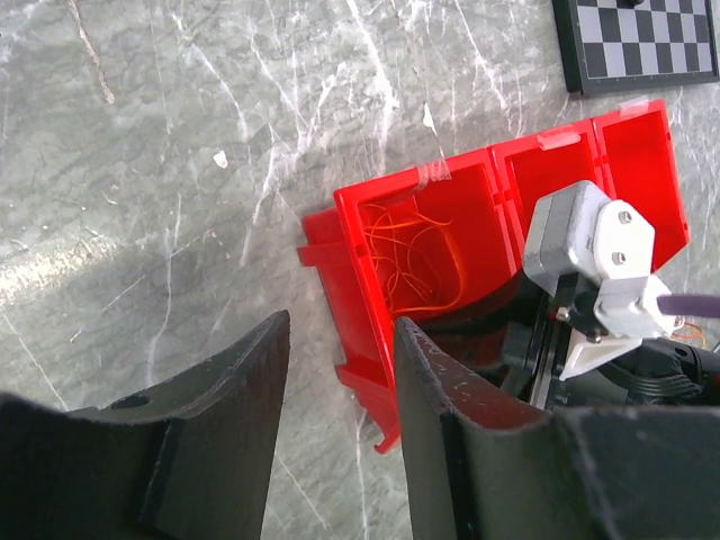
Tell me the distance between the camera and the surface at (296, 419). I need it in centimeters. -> Approximately 30.4 centimeters
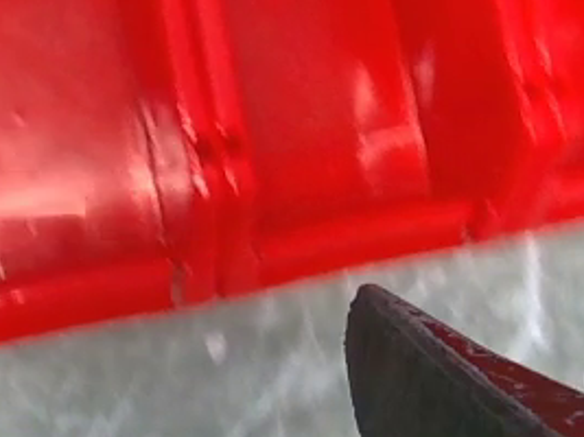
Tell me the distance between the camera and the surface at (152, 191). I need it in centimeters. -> Approximately 35.8 centimeters
